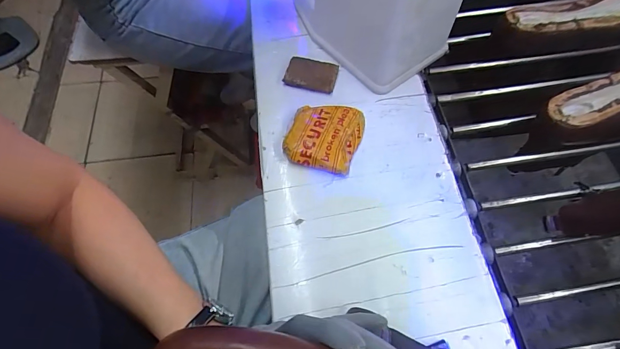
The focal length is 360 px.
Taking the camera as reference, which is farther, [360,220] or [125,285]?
[360,220]

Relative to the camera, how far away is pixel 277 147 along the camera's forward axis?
0.46 meters

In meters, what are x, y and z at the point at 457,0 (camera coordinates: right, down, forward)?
(0.177, -0.208, 0.427)

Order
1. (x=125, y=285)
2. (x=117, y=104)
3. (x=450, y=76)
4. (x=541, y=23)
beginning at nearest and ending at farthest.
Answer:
(x=125, y=285) → (x=541, y=23) → (x=450, y=76) → (x=117, y=104)

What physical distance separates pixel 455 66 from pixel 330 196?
0.32m

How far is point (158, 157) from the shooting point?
4.426 feet

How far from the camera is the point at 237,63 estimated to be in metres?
0.73

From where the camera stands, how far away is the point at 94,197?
29.8 cm

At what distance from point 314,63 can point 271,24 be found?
0.11 m

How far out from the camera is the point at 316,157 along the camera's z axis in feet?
1.40

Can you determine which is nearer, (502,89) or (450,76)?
(502,89)

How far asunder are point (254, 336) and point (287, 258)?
196 millimetres

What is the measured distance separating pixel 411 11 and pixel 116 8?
0.56 m

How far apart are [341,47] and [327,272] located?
0.995 feet

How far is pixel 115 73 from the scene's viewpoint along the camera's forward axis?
0.85 metres

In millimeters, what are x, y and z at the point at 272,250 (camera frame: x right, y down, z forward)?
(-41, 84, 394)

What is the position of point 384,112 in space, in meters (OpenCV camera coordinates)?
(0.100, -0.082, 0.478)

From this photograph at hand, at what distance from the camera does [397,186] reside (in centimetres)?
42.6

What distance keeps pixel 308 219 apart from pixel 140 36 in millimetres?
538

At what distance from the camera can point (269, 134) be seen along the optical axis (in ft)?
1.52

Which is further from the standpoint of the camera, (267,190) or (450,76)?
(450,76)

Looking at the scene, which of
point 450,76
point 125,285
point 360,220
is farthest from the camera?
point 450,76

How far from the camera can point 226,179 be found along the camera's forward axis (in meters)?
1.32
